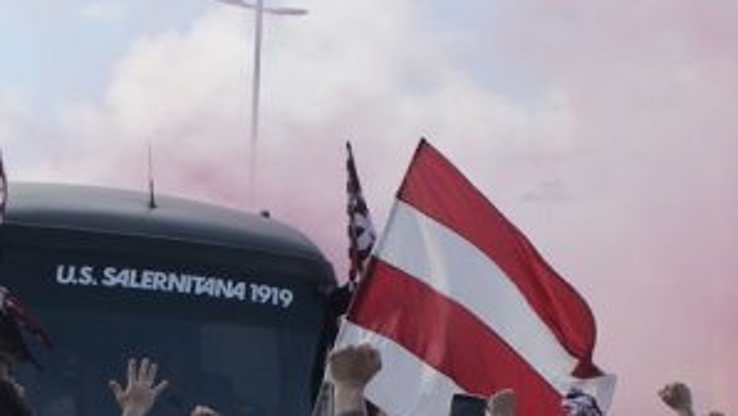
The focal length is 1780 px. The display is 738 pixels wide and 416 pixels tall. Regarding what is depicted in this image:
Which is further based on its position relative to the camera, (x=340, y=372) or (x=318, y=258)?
(x=318, y=258)

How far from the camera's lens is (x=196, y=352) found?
1201cm

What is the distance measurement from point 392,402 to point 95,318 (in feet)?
13.5

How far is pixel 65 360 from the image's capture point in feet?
38.7

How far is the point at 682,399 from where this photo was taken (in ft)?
20.4

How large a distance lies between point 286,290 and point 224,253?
1.72 ft

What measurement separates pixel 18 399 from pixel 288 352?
939 cm

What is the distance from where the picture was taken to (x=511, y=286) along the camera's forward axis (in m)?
8.86

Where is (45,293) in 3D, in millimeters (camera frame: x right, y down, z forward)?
(-2170, 571, 11863)

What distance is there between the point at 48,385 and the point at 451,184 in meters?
3.94

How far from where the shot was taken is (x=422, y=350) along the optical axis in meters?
8.58

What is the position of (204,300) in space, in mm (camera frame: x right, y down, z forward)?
(-1122, 632, 12113)

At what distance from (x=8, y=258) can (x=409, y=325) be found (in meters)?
4.11

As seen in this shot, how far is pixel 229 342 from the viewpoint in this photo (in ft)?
39.7

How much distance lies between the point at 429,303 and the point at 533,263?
644 millimetres

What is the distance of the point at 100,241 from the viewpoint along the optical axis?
1207 cm

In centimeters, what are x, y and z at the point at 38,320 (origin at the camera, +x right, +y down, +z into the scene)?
(-220, 75, 1176)

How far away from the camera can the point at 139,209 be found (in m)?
12.7

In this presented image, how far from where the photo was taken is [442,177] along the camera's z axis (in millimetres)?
9010

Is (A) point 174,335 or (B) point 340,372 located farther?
(A) point 174,335

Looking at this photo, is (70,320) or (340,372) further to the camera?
(70,320)
